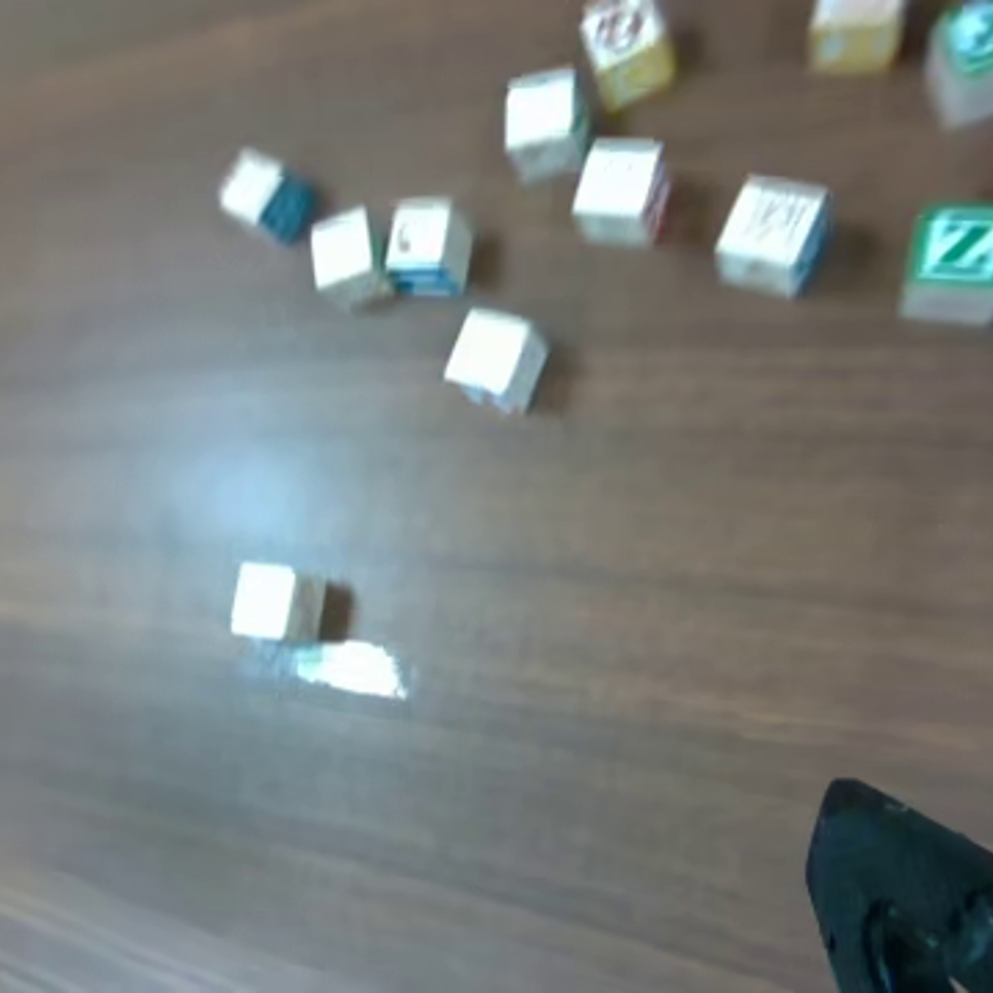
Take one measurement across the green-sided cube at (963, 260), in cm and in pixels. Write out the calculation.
Actual span ≈ 4.0 cm
Opposite edges: (957, 320), (969, 205)
Span in the image = sqrt((969 - 957)^2 + (320 - 205)^2) = 116 px
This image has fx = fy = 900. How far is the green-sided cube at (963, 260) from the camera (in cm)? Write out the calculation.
Depth = focal length * actual span / span in the image = 900 * 4.0 / 116 = 31.0 cm
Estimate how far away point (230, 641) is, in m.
0.442
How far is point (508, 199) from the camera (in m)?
0.429
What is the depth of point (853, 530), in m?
0.330
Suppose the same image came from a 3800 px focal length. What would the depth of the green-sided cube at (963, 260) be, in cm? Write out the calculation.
Depth = focal length * actual span / span in the image = 3800 * 4.0 / 116 = 131.0 cm
